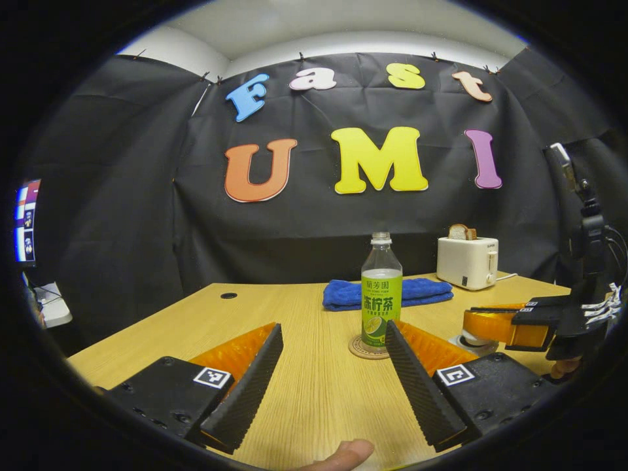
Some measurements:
Estimate, in the real 3D scene, the distance from pixel [248, 207] to the bottle at [382, 291]. In centimetres, please.
Looks like 60.9 cm.
Is pixel [256, 115] more in the foreground than the bottle at [382, 291]? (Y/N)
N
Report the point-to-point distance between pixel [205, 195] and pixel [173, 201]. In centimetres, please.
Roughly 15.9 cm.
